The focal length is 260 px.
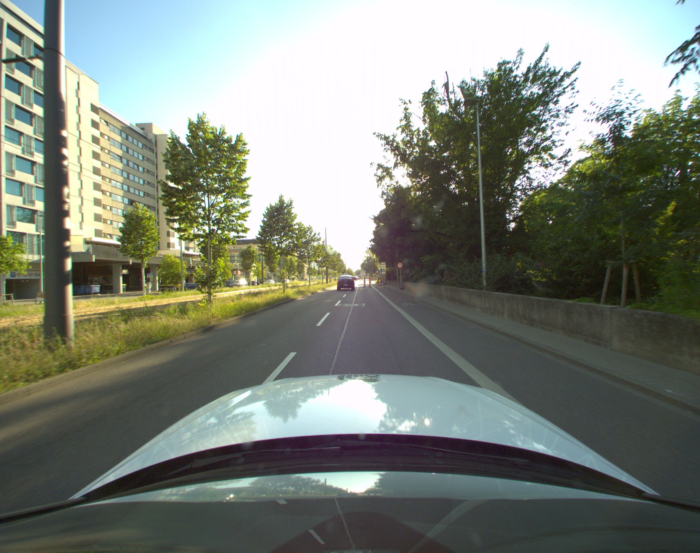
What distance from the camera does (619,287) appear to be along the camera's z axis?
8.06 m

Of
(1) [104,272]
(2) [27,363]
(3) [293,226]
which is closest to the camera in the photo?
(2) [27,363]

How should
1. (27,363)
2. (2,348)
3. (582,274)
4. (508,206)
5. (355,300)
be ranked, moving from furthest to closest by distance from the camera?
(355,300) → (508,206) → (582,274) → (2,348) → (27,363)

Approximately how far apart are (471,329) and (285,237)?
15096 millimetres

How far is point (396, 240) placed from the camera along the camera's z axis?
28168 mm

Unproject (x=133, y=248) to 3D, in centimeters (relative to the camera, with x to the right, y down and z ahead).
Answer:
(-1696, -201, 2006)

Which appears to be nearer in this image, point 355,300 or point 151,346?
point 151,346

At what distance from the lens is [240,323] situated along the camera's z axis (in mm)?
8691

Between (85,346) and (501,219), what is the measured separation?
14393 millimetres

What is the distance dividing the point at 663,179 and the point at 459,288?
24.8 feet

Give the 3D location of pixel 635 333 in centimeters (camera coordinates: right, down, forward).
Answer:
(471, 96, 439)

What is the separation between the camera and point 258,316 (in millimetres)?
10236

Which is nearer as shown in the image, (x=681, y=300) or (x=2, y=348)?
(x=681, y=300)

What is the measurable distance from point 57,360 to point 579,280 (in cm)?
1294

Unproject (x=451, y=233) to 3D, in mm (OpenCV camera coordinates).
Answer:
(5173, -2184, 13967)

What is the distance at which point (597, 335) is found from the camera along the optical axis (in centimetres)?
509

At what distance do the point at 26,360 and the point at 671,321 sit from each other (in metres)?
10.2

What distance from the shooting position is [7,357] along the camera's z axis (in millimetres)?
4453

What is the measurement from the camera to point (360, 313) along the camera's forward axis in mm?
11055

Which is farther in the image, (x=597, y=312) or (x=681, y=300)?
(x=597, y=312)

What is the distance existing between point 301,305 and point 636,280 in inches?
514

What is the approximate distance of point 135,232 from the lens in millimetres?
19499

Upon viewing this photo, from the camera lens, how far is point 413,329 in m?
7.53
